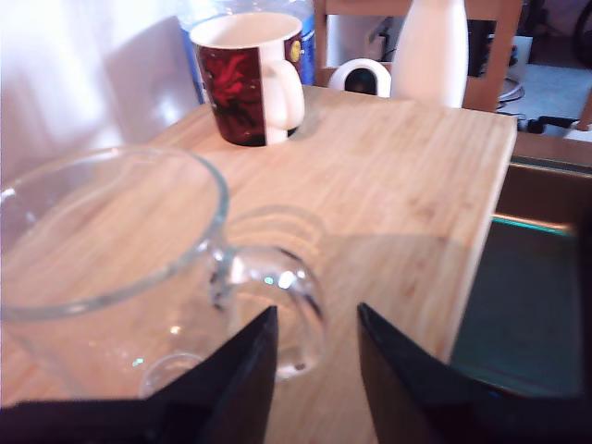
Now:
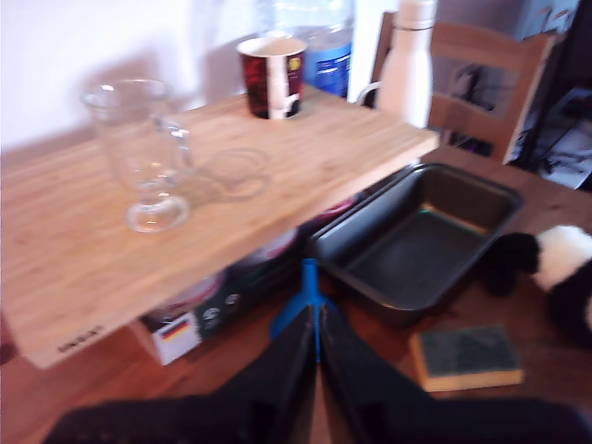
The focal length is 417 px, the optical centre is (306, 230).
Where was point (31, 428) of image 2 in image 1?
out of view
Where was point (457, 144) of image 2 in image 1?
hidden
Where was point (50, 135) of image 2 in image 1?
out of view
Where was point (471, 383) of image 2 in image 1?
out of view
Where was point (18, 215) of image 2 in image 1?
out of view
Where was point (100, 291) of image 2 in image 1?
out of view
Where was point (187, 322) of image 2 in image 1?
out of view
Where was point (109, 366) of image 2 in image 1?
out of view
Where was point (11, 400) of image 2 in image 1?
out of view
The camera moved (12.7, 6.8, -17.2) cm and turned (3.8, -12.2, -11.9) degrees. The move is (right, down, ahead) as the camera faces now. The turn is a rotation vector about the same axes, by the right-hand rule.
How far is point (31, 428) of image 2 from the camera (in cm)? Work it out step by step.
Match in image 1: out of view, so can't triangulate
Estimated depth ≈ 37.0 cm
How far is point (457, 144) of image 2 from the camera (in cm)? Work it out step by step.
Match in image 1: hidden, so can't triangulate
Estimated depth ≈ 82.2 cm
